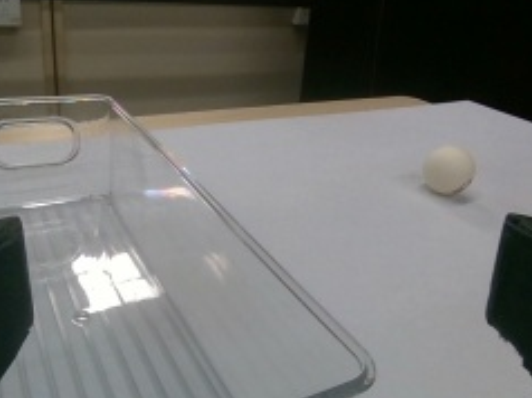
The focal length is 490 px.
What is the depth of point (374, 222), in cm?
35.2
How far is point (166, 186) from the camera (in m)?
0.243
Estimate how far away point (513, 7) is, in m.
1.009
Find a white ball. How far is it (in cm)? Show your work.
Location: (448, 164)
Edge pixels: (449, 146), (449, 195)
Size in the image = 195 - 146 = 49 px
Physical size: about 3.9 cm
Distance = focal length * physical size / size in the image = 490 * 3.9 / 49 = 39.0 cm
